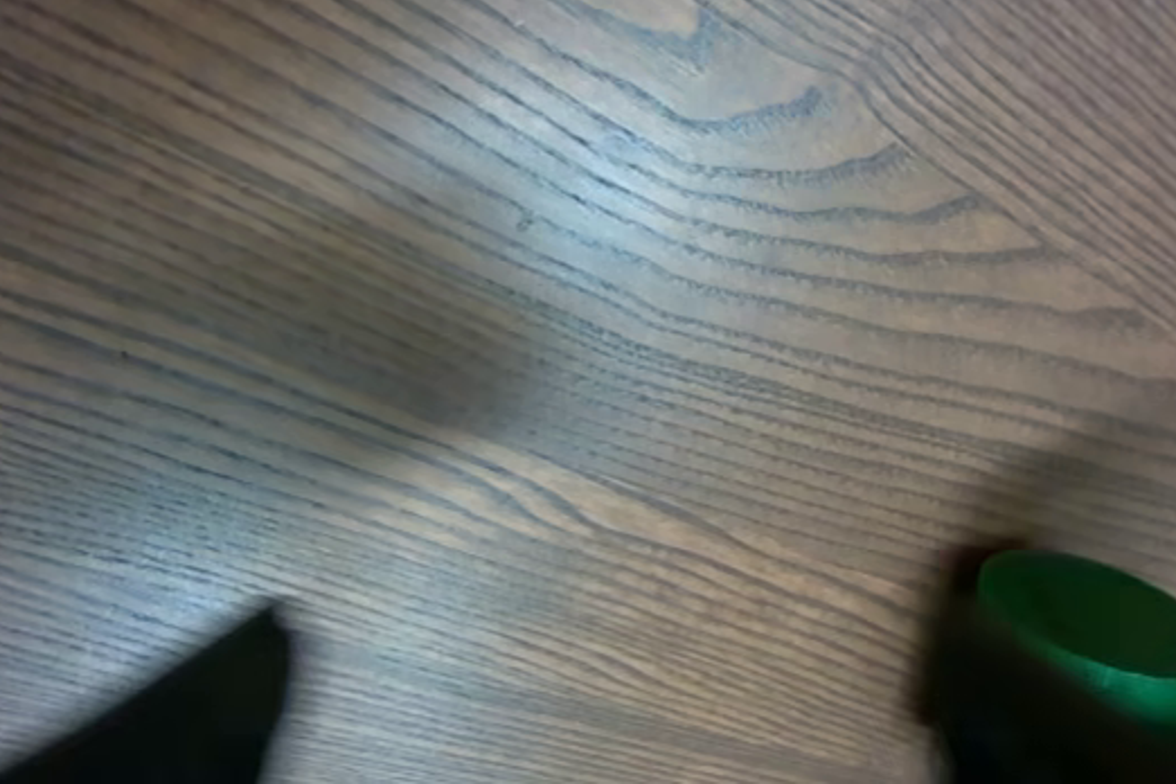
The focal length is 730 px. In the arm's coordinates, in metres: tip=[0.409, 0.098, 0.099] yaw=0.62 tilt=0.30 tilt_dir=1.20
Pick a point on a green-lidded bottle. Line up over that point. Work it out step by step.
Green-lidded bottle: pixel (1098, 618)
Where the gripper would land: (480, 391)
Offset right in the picture: about 0.187 m
Offset up in the picture: about -0.076 m
Picture right, in the arm's axes = (cos(yaw), sin(yaw)) = (cos(0.62), sin(0.62)) = (0.814, 0.581)
Picture up, in the arm's axes = (-sin(yaw), cos(yaw)) = (-0.581, 0.814)
Move = offset right * picture right + offset up * picture up = 0.187 * (0.814, 0.581) + (-0.076) * (-0.581, 0.814) = (0.196, 0.047) m
New position = tip + move = (0.409, 0.098) + (0.196, 0.047) = (0.605, 0.145) m
Distance to move = sqrt(0.196^2 + 0.047^2) = 0.202 m
Lined up to begin with (within 0.02 m)? 0.202 >= 0.02, so no
